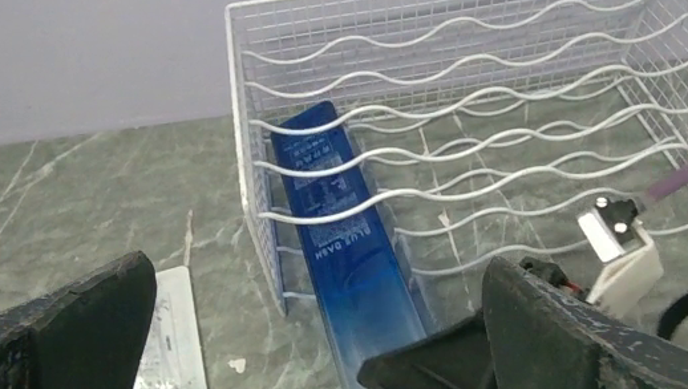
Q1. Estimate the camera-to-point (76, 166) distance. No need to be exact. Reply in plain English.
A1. It's about 56 cm away.

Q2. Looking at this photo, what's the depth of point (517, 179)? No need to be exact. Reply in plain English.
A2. I'd say 51 cm.

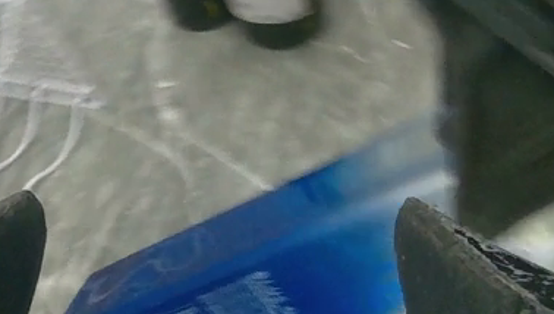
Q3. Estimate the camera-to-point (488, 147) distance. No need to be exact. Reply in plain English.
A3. It's about 22 cm away.

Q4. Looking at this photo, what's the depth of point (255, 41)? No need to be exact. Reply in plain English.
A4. I'd say 51 cm.

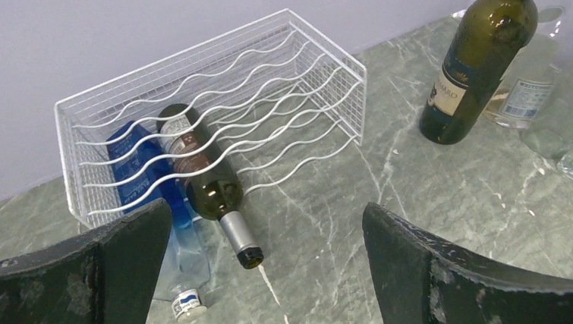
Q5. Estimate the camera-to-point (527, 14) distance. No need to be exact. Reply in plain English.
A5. It's about 34 cm away.

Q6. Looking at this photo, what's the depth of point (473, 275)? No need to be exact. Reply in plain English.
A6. I'd say 7 cm.

